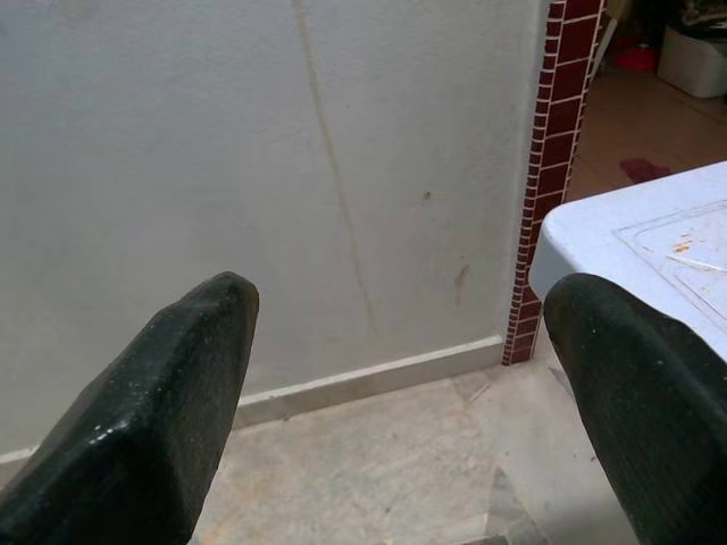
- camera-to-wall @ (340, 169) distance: 0.65 meters
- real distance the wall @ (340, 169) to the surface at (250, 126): 0.14 meters
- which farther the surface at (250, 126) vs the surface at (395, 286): the surface at (395, 286)
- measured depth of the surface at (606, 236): 0.23 meters
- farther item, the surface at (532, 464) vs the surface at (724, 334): the surface at (532, 464)
